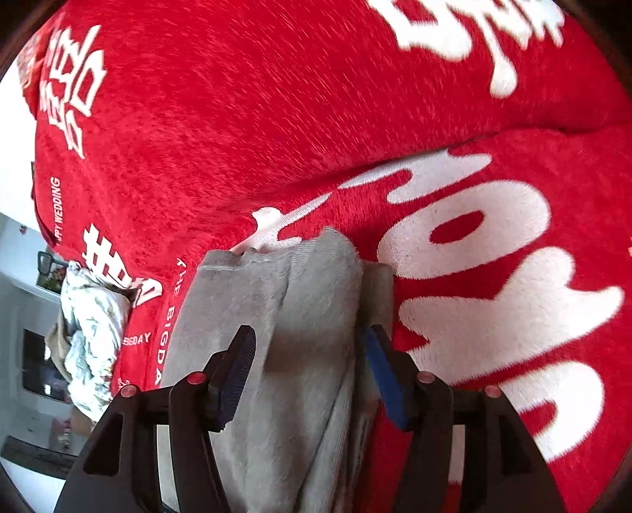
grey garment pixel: (308,300)
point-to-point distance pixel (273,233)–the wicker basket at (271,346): Not in frame.
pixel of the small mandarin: No small mandarin visible.
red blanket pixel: (257,118)
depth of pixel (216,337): 0.18m.
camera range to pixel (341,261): 0.15m.
